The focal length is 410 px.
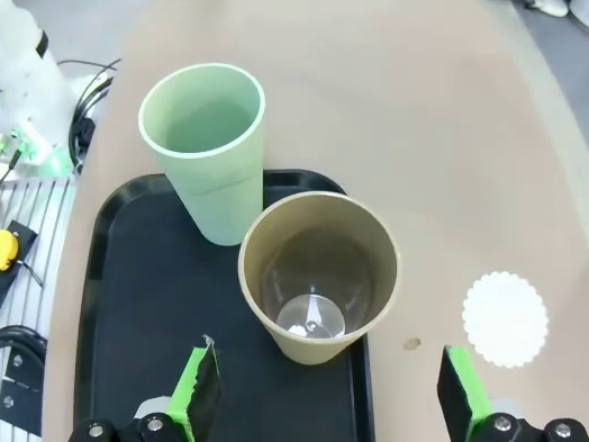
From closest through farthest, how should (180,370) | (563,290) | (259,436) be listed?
(259,436)
(180,370)
(563,290)

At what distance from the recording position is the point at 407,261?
0.38 metres

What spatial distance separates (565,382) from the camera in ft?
1.04

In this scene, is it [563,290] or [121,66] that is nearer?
[563,290]

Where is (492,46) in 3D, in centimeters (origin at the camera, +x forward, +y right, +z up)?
(54.5, 30.5, 27.8)

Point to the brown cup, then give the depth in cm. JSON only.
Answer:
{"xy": [318, 277], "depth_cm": 32.5}

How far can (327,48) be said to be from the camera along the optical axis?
0.52 m

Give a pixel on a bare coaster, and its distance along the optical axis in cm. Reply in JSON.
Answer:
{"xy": [504, 317], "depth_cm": 35.2}

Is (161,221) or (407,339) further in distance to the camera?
(161,221)

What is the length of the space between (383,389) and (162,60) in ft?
1.62

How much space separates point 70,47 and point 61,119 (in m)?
1.76

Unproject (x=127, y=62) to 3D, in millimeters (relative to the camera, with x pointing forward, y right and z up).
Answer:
(520, -240, 228)

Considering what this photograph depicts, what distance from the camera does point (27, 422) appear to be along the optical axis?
16.30 inches

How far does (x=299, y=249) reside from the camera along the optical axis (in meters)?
0.28

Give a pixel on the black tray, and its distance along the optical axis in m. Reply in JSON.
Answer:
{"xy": [127, 297], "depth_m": 0.363}

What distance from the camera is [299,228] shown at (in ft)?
0.83

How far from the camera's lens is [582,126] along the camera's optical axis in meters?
1.65

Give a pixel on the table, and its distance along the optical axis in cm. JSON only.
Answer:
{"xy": [408, 96], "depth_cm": 48.3}

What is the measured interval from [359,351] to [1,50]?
58.4 centimetres

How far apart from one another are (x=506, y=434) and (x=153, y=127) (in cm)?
27.3

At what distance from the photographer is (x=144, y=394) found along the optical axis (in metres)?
0.32

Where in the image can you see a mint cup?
(207, 147)
